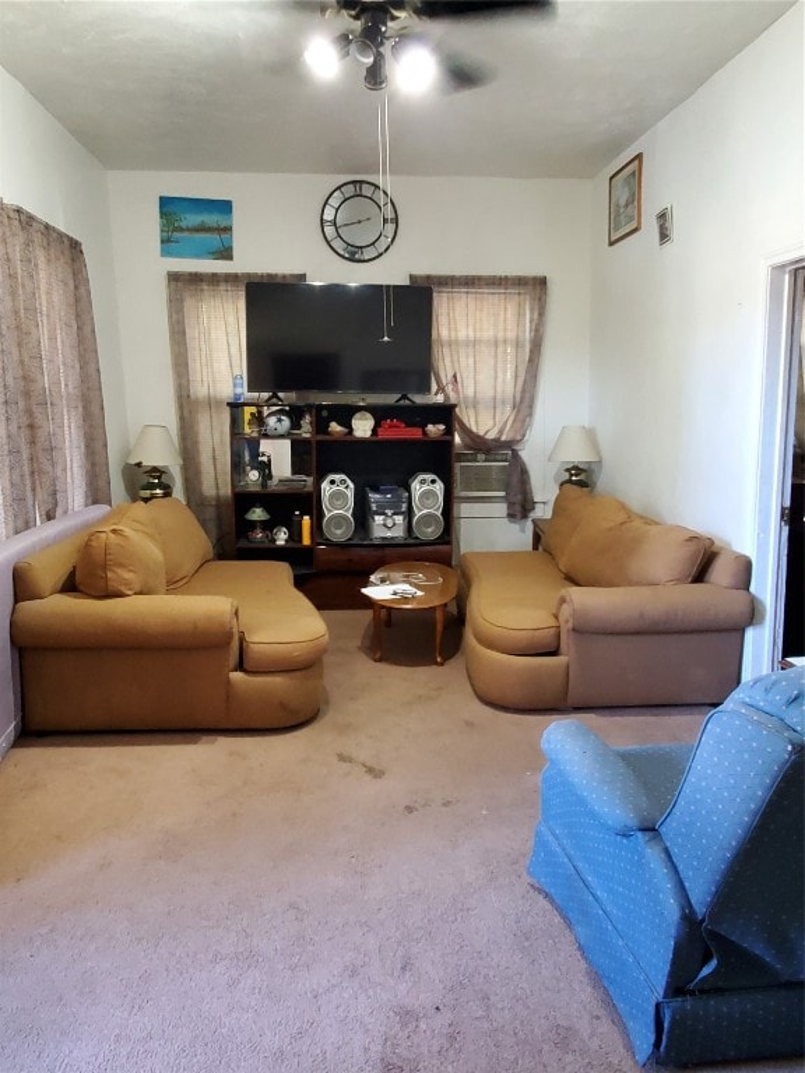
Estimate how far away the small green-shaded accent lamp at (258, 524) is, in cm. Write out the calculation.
Edges: (256, 504), (257, 543)
True span ~ 26.5 cm
Span in pixels = sqrt((257 - 256)**2 + (543 - 504)**2) = 39 px
Focal length ~ 710 px
Distance from the camera = focal length * true span / span in pixels = 710 * 26.5 / 39 = 482.4 cm
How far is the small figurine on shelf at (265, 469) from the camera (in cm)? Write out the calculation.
Edges: (263, 451), (266, 488)
True span ~ 25.2 cm
Span in pixels = sqrt((266 - 263)**2 + (488 - 451)**2) = 37 px
Distance from the camera = focal length * true span / span in pixels = 710 * 25.2 / 37 = 483.6 cm
